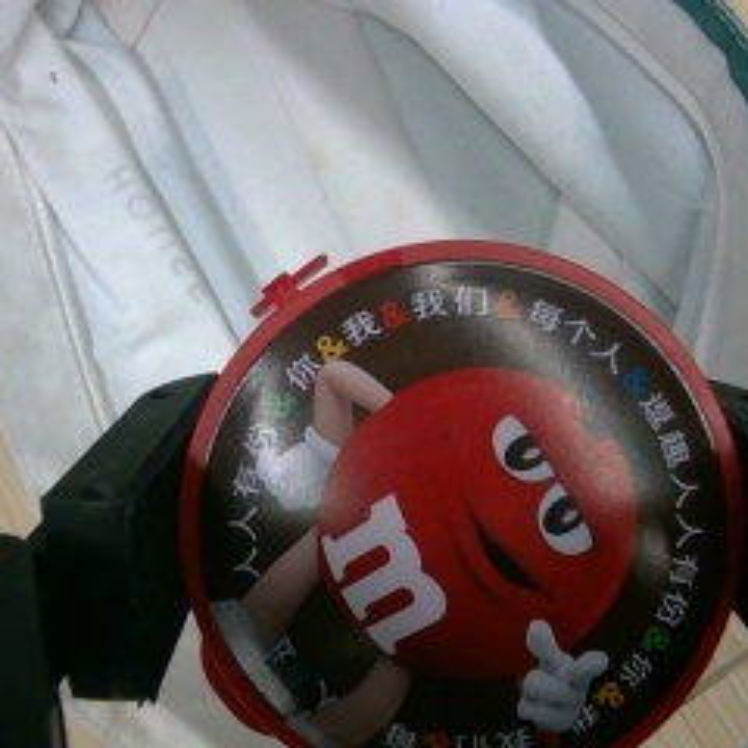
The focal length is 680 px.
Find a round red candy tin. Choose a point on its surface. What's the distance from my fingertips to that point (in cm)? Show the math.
Where the fingertips would meet: at (438, 413), depth ≈ 11.2 cm
Round red candy tin: at (462, 509), depth ≈ 7.4 cm
Ahead = object depth - fingertip depth = 7.4 - 11.2 = -3.8 cm
Right of the fingertips ≈ 0.0 cm
Down from the fingertips ≈ 0.8 cm
Straight-line distance = sqrt(ahead^2 + right^2 + down^2) = sqrt((-3.8)^2 + 0.0^2 + 0.8^2) = 3.9 cm
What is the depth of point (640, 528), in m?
0.074
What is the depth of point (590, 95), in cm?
19.3
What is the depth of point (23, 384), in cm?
21.2
